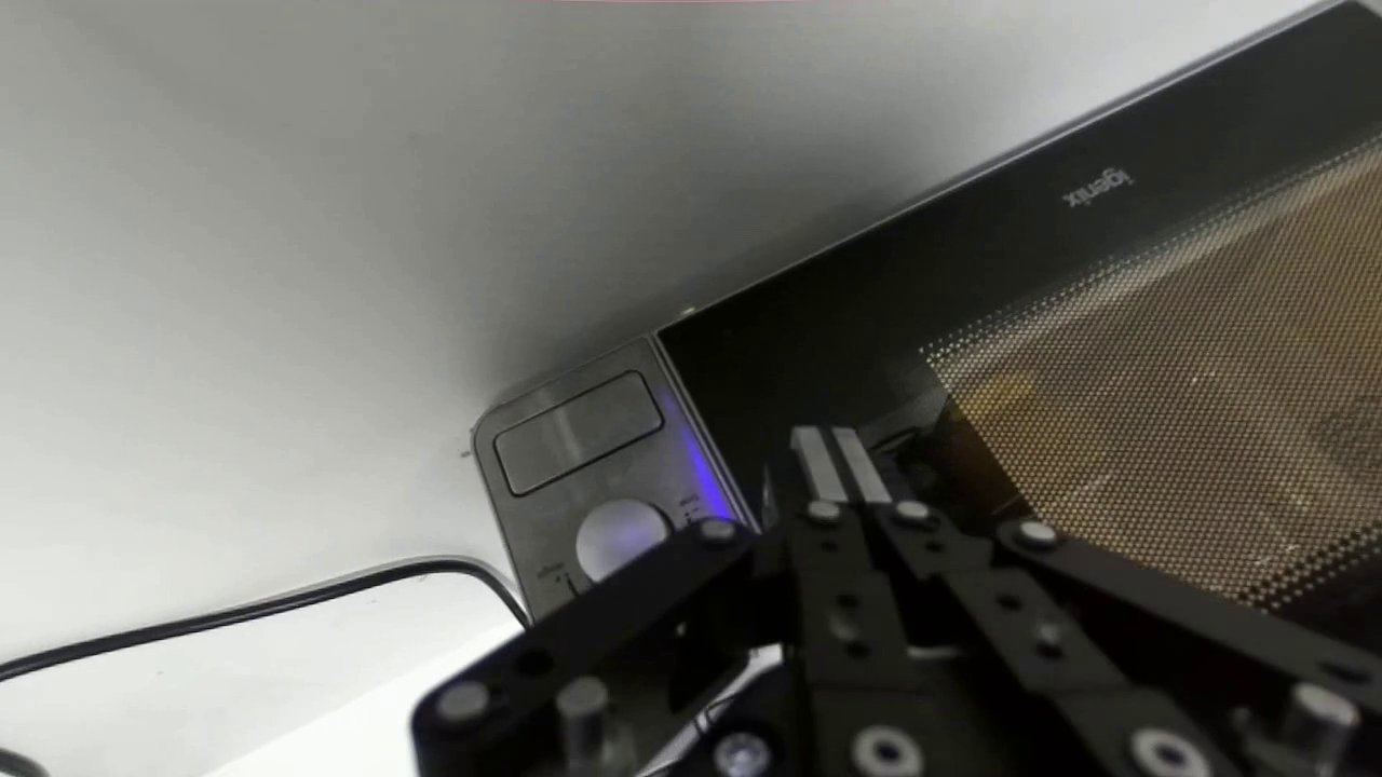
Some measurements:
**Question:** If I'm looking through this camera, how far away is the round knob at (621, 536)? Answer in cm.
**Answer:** 23.9cm

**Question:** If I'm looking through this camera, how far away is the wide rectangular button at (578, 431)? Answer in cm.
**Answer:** 26.7cm

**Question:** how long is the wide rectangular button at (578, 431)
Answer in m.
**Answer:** 0.060m

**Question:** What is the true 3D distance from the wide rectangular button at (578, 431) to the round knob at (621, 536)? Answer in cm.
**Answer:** 4.7cm

